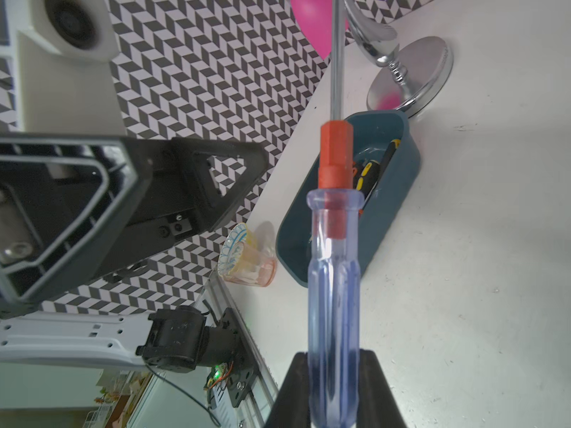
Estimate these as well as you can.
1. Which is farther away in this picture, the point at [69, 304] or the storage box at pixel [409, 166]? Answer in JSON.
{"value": "point at [69, 304]"}
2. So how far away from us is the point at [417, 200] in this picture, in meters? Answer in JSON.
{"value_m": 0.280}
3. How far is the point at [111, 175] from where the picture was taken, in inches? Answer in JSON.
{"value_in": 3.9}
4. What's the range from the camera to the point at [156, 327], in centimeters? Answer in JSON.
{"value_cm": 38.6}
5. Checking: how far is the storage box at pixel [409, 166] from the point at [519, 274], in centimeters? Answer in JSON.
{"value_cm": 15.3}
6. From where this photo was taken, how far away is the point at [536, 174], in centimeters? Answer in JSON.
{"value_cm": 19.3}
